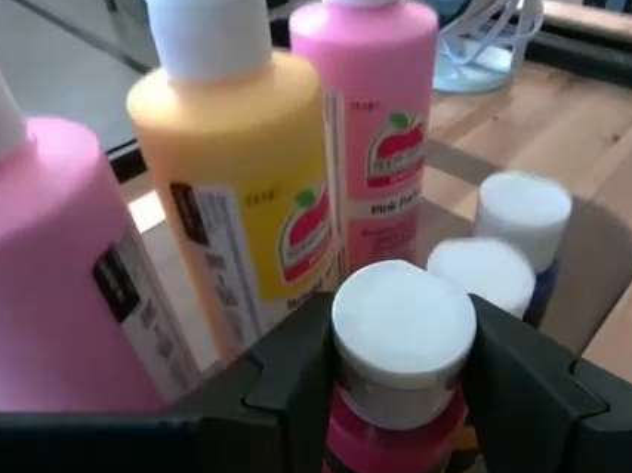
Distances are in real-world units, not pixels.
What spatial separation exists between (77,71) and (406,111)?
3.022m

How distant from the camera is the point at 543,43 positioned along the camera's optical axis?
44.0 centimetres

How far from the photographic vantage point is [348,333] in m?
0.085

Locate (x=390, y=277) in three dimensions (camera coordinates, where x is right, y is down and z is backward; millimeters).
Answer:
(15, 8, -93)

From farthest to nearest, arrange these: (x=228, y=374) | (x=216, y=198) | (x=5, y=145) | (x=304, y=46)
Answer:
(x=304, y=46)
(x=216, y=198)
(x=5, y=145)
(x=228, y=374)

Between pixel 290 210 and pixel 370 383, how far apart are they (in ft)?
0.181

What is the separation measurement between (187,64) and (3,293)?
0.059 metres

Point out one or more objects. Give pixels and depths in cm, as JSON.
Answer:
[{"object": "small white-capped red bottle", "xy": [400, 336], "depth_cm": 8.3}, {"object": "pink bottle", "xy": [12, 263], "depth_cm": 8.8}, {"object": "yellow-orange bottle", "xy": [234, 189], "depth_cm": 11.6}]

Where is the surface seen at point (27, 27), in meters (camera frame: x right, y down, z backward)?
(-1.922, -1.399, -3.309)

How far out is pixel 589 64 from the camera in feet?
1.375

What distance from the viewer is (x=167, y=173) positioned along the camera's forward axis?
0.382 feet

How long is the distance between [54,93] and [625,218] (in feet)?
9.226

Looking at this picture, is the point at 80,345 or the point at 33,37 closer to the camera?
the point at 80,345

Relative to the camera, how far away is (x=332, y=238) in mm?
152

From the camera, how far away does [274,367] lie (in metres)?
0.070

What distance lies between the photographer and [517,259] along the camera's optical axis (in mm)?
118

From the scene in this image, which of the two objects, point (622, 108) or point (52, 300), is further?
point (622, 108)

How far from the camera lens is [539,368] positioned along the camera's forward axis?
0.066 metres
